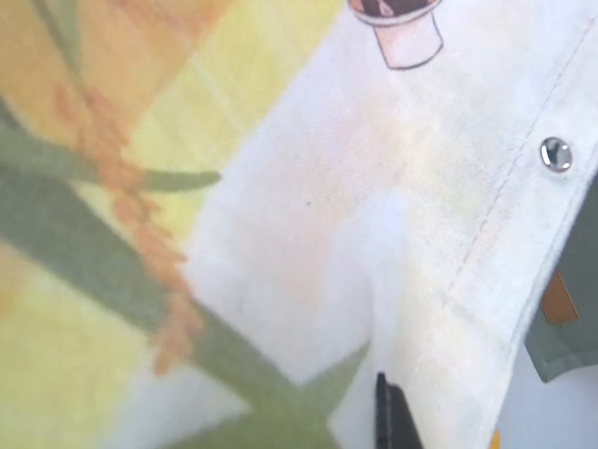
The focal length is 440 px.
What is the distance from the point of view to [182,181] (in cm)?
8.5

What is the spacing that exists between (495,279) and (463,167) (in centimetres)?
2.8

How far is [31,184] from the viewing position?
0.073 meters

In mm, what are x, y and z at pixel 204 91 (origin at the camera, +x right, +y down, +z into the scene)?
(-18, -25, 89)

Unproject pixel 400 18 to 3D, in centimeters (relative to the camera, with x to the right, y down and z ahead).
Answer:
(2.8, -5.4, 11.4)

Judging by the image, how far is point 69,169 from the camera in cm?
7.5

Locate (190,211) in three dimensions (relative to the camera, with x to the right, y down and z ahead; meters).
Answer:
(-0.019, -0.003, 0.086)

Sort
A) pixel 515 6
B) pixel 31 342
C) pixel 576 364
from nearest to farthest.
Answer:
pixel 31 342
pixel 515 6
pixel 576 364

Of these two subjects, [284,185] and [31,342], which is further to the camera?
[284,185]

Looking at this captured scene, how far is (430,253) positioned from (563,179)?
0.045 m

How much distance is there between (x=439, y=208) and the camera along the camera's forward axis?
109 mm

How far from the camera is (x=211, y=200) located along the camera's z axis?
0.290 feet

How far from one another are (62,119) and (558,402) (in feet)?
1.540

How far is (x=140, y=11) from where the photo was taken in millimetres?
82

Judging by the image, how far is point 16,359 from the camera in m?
0.075

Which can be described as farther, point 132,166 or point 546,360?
point 546,360

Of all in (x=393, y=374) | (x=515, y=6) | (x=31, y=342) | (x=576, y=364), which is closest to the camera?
(x=31, y=342)

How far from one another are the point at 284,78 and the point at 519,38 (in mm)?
76

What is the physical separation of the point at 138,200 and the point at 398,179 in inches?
2.37

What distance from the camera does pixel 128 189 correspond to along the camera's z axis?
0.261 ft

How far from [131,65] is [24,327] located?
0.042m

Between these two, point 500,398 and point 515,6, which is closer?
point 500,398

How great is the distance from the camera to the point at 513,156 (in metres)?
0.113
